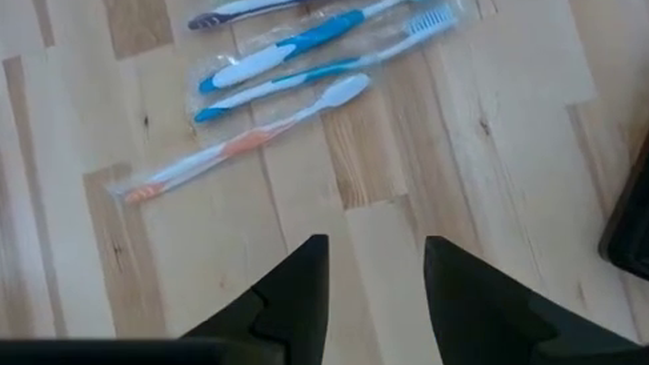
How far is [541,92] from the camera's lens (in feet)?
0.899

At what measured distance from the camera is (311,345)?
79 mm

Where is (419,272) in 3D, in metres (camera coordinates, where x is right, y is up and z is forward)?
(0.062, -0.058, 0.280)

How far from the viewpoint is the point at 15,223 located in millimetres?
321

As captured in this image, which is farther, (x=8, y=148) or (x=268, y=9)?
(x=8, y=148)

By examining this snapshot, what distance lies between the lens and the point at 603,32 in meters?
0.270

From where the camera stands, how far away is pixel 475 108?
0.279 meters

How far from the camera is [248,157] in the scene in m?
0.299

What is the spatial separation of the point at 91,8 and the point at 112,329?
0.233 meters

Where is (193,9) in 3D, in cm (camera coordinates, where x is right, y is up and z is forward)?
(-9.3, 12.3, 30.9)

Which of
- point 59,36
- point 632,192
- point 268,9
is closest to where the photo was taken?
point 632,192

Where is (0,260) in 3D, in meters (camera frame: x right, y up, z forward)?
(-0.236, -0.057, 0.321)

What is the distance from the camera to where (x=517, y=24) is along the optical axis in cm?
27.8

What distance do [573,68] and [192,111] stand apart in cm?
25.6

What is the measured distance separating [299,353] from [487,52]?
10.41 inches

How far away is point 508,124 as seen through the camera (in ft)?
0.906

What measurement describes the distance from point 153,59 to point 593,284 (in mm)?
331

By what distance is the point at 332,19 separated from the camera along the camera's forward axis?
0.958 ft

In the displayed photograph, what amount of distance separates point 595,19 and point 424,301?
21.3 cm

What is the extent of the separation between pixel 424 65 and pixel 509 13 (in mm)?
65

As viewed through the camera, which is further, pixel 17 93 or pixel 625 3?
pixel 17 93

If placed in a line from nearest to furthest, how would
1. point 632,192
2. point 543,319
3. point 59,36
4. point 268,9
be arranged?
point 543,319, point 632,192, point 268,9, point 59,36

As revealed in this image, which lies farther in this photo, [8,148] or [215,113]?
[8,148]
